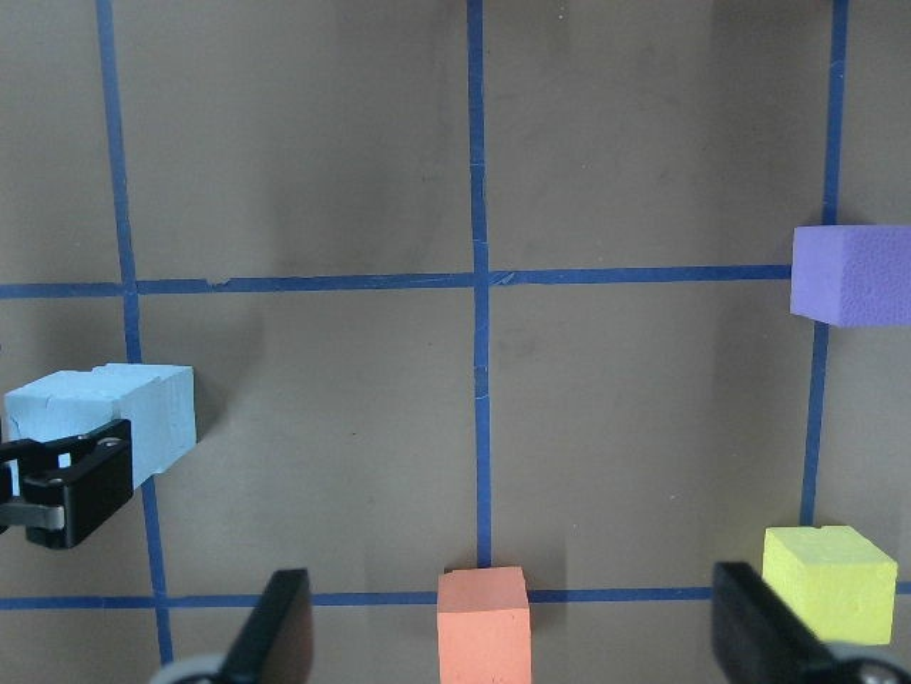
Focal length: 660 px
axial distance tip to the block @ (851, 270): 24.1 centimetres
Image-frame vertical shift to point the jaws at the block @ (851, 270): up
the block @ (851, 270) left or right of hand: right
